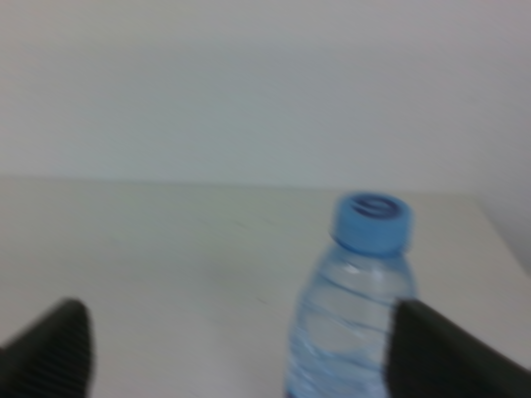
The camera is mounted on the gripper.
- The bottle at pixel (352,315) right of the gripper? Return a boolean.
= True
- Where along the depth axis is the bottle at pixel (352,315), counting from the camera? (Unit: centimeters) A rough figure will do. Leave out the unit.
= 21
